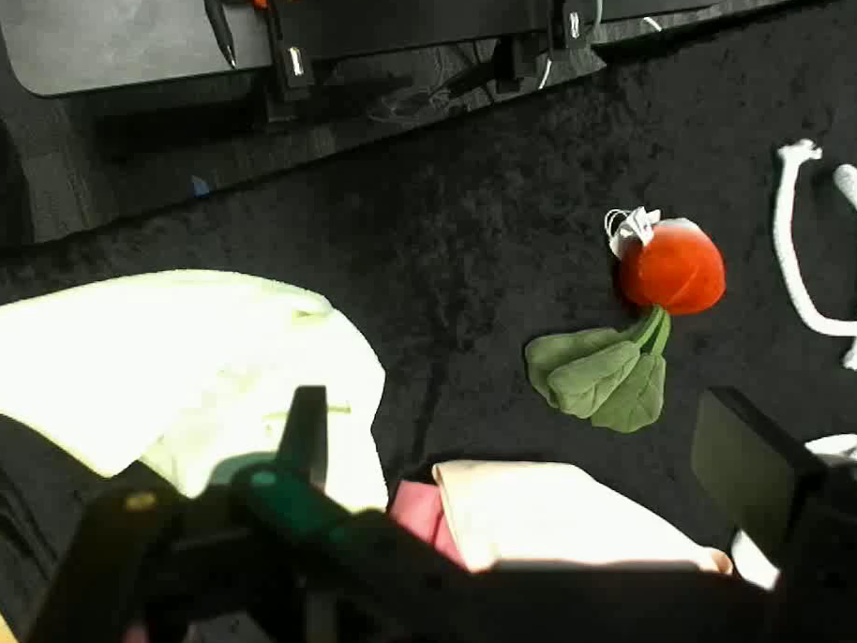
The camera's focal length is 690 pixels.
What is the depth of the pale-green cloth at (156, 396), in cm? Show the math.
True span ≈ 14.4 cm
Opposite edges: (151, 468), (167, 271)
Span in the image = √((167 - 151)² + (468 - 271)²) = 198 px
Distance from the camera = focal length · true span / span in the image = 690 · 14.4 / 198 = 50.2 cm
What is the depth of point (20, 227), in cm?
126.1
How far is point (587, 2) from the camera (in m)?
0.567
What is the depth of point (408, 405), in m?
0.552
